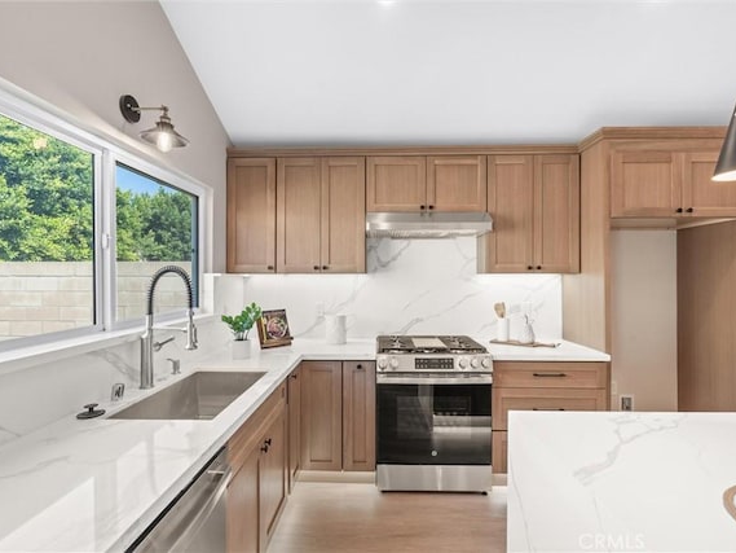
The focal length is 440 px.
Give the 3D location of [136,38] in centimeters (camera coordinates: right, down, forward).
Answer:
(-113, -116, 215)

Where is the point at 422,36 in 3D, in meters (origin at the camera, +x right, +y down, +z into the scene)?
(0.33, -1.43, 2.64)

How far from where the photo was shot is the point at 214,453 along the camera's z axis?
4.58 ft

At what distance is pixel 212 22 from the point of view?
2549 mm

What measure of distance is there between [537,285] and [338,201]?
69.2 inches

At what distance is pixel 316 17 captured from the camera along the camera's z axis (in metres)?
2.54

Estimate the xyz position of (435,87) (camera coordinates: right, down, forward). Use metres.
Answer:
(0.45, -1.26, 2.94)

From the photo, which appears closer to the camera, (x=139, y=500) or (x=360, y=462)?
(x=139, y=500)

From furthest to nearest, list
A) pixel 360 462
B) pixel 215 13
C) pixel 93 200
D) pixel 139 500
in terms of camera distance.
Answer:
1. pixel 360 462
2. pixel 215 13
3. pixel 93 200
4. pixel 139 500

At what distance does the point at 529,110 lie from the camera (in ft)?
10.1

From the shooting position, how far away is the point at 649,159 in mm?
2921

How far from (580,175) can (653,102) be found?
0.62m

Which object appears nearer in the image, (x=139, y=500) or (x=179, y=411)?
(x=139, y=500)

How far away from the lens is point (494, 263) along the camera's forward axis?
3330 millimetres

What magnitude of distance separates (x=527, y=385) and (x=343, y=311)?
1.54m

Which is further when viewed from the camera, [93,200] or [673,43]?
[673,43]

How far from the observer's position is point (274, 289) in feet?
12.1

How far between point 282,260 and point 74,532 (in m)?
2.60

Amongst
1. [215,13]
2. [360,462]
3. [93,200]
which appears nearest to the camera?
[93,200]

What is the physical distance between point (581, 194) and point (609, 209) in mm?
361

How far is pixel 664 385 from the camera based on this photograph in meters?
3.54

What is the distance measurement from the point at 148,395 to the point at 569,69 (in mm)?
3038

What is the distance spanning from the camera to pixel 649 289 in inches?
139
